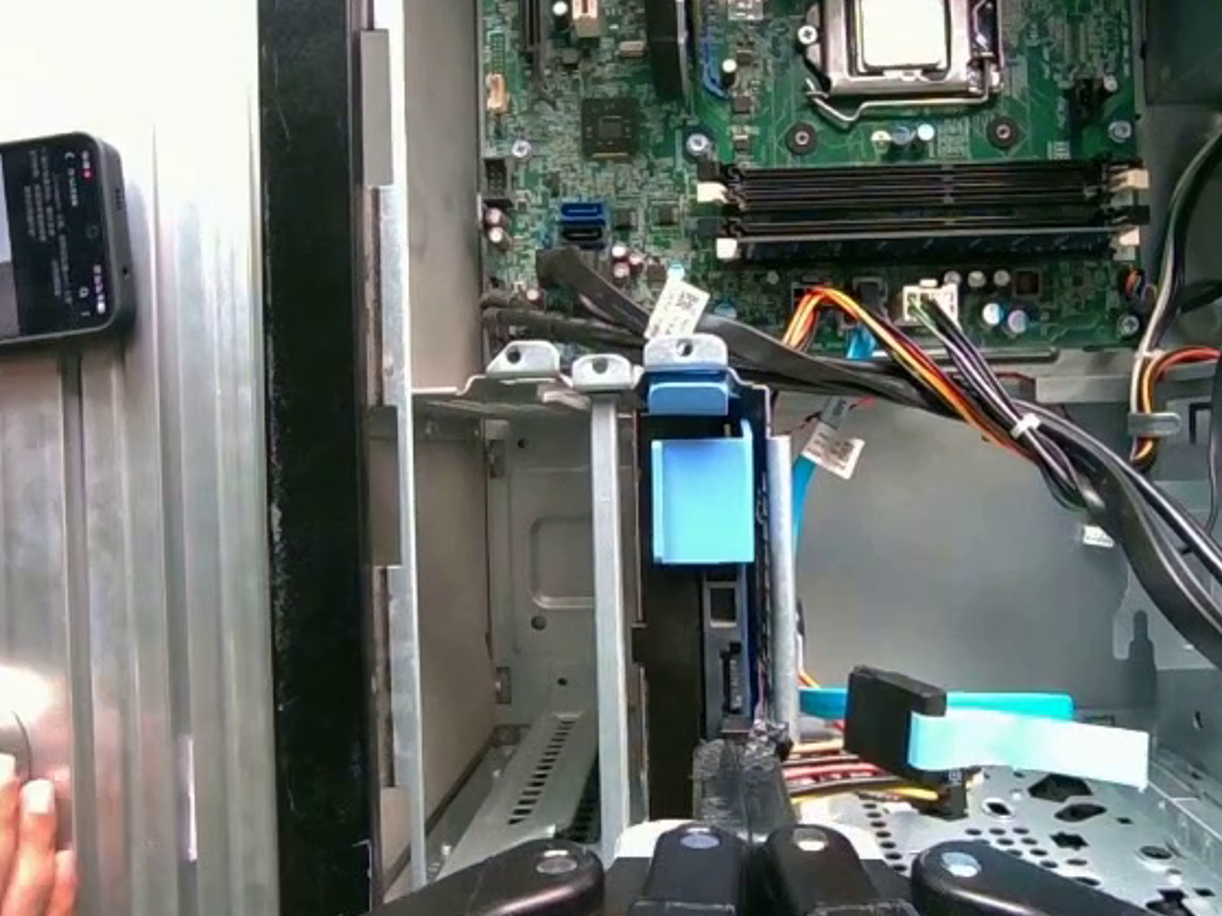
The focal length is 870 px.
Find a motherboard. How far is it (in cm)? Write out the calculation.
Position in the image: (750, 101)
Endpoints: (484, 128), (1135, 128)
Size in the image = 1135 − 484 = 651 px
Real size ≈ 24.2 cm
Depth = focal length × real size ÷ size in the image = 870 × 24.2 ÷ 651 = 32.3 cm
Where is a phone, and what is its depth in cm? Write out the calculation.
Position in the image: (60, 283)
Endpoints: (59, 136), (59, 339)
Size in the image = 339 − 136 = 203 px
Real size ≈ 7.9 cm
Depth = focal length × real size ÷ size in the image = 870 × 7.9 ÷ 203 = 33.9 cm
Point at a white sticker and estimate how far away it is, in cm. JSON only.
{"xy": [680, 304], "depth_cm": 24.9}
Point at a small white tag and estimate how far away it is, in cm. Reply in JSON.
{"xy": [827, 451], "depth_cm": 28.1}
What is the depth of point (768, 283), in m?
0.32
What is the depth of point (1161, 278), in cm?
31.2
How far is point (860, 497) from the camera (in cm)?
33.9
